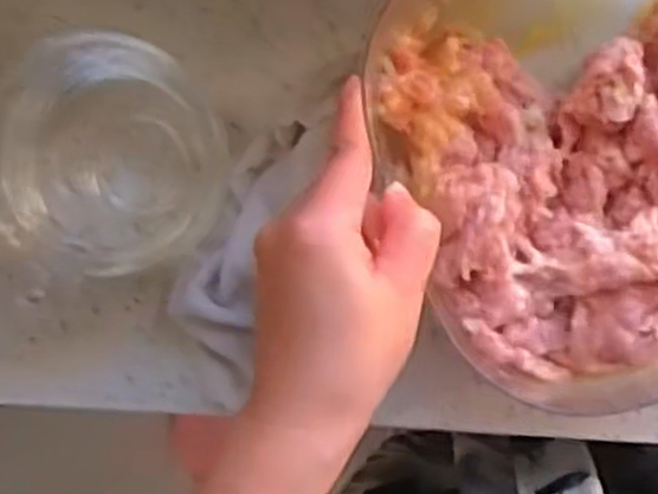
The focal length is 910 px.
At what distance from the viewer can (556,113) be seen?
409 mm

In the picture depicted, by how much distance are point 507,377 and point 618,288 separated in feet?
0.205

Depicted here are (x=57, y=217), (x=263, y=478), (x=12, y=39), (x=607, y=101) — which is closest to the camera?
(x=263, y=478)

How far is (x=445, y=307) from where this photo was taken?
0.403 meters

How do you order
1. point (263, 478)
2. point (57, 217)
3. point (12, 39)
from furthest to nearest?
point (12, 39)
point (57, 217)
point (263, 478)

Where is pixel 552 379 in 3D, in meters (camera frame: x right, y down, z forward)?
(0.099, 0.059, 0.402)

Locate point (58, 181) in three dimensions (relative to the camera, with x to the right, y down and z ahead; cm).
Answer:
(-12.3, -3.0, 43.0)

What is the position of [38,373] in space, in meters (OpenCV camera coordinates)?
(-0.144, 0.063, 0.474)

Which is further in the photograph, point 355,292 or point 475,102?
point 475,102

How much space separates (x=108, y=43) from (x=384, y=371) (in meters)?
0.202

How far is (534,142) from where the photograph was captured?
40.5 cm

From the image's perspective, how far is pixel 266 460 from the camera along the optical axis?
0.319 m

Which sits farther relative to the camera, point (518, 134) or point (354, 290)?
point (518, 134)

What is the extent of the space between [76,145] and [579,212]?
235mm

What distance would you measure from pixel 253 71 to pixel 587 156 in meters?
0.171

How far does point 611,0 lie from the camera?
43.3cm

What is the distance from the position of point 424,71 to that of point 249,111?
10.1 centimetres

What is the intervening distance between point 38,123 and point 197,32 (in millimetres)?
93

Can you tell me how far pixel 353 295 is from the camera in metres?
0.326

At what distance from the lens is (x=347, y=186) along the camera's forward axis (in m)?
0.340

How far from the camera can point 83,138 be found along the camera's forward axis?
0.440 meters

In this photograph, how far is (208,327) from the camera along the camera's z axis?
44.4 cm

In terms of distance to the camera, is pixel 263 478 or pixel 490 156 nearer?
pixel 263 478
